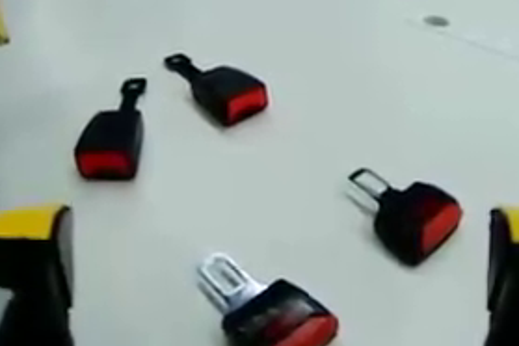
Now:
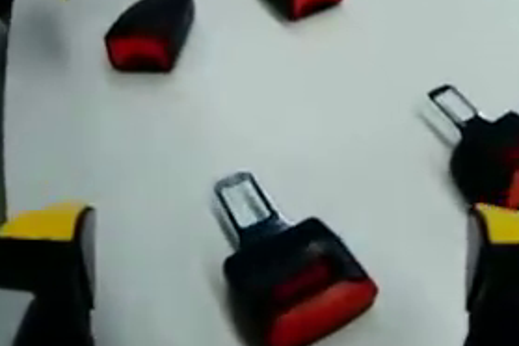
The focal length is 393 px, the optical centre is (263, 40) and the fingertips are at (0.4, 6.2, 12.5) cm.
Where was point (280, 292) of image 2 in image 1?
[268, 332]
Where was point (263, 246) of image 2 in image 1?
[247, 305]
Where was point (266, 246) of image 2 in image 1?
[250, 304]
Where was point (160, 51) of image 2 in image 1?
[123, 161]
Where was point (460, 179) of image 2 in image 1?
[383, 237]
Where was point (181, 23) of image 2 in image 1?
[135, 135]
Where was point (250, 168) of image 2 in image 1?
[222, 253]
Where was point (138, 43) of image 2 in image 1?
[104, 156]
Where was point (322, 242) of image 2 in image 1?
[291, 294]
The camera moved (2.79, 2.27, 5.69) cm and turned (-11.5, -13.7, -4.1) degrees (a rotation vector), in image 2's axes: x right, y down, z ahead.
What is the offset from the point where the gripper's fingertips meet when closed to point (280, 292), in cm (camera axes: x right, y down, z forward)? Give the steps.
In image 1: (268, 332)
Lens distortion: too large to triangulate
Estimated depth: about 11.8 cm
Right of the camera: about 0.6 cm
Down from the camera: about 8.9 cm
From the fingertips = (right, down, depth) - fingertips = (0.6, 8.9, 11.8) - (0.4, 6.2, 12.5) = (0.2, 2.7, -0.7) cm
Between the fingers? no
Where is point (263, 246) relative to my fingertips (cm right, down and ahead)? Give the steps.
In image 1: (247, 305)
Lens distortion: too large to triangulate
Estimated depth: about 13.7 cm
Right of the camera: about 0.0 cm
Down from the camera: about 7.9 cm
From the fingertips = (right, down, depth) - fingertips = (0.0, 7.9, 13.7) - (0.4, 6.2, 12.5) = (-0.4, 1.7, 1.2) cm
Between the fingers? maybe
